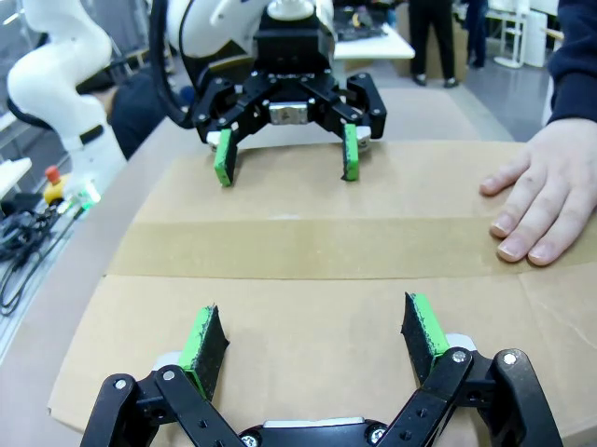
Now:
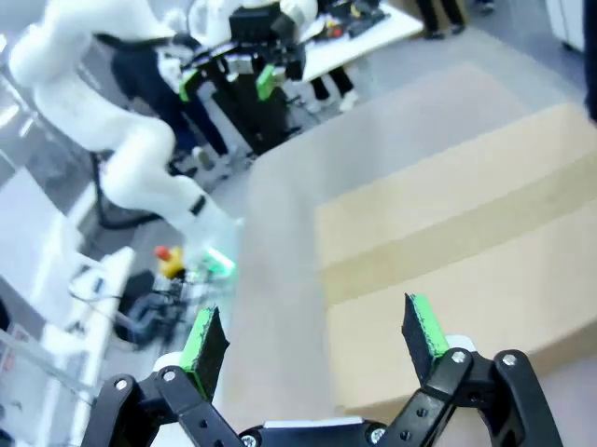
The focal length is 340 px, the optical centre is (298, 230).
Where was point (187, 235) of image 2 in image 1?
[74, 161]
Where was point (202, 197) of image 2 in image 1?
[100, 127]
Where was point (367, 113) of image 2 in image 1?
hidden
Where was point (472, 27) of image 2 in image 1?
[464, 88]
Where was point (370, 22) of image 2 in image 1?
[365, 34]
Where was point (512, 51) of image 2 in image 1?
[493, 124]
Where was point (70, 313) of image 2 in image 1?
out of view
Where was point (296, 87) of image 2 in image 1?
hidden
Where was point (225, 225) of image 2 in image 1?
[114, 165]
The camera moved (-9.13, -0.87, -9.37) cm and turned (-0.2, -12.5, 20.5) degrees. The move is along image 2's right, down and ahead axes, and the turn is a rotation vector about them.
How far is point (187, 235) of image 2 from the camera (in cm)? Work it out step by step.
In image 1: (74, 161)
Lens distortion: too large to triangulate
Estimated depth ≈ 77.0 cm
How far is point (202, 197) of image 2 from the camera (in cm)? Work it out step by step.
In image 1: (100, 127)
Lens distortion: too large to triangulate
Estimated depth ≈ 74.1 cm
